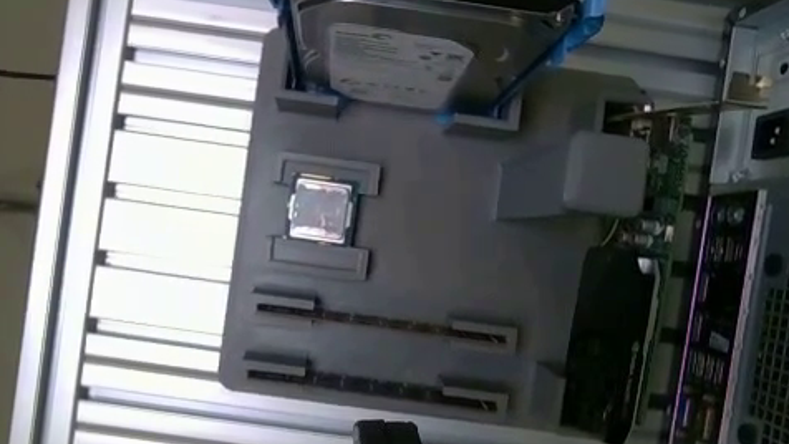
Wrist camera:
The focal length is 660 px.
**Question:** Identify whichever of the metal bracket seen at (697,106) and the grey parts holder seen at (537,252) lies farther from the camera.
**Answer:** The grey parts holder.

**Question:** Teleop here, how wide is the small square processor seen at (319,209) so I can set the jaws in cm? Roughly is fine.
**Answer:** 4 centimeters.

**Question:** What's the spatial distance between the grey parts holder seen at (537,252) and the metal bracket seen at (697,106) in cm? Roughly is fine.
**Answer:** 12 centimeters.

